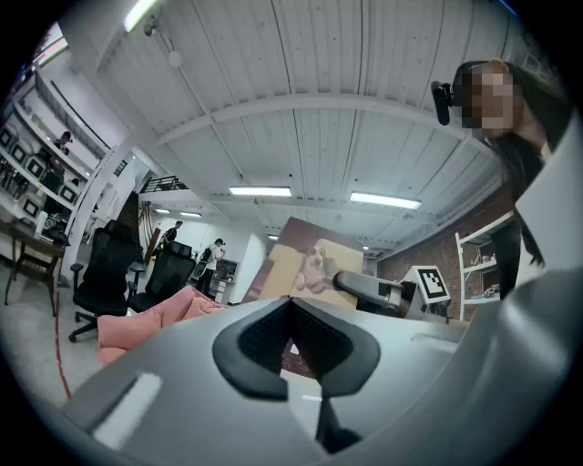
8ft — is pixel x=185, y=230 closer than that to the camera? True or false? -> false
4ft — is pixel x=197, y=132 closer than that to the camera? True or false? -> false
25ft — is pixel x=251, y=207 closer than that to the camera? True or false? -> true
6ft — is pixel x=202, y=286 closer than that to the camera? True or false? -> false
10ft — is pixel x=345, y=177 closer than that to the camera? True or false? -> true
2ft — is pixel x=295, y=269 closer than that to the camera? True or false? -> true
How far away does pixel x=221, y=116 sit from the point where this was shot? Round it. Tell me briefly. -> About 5ft.
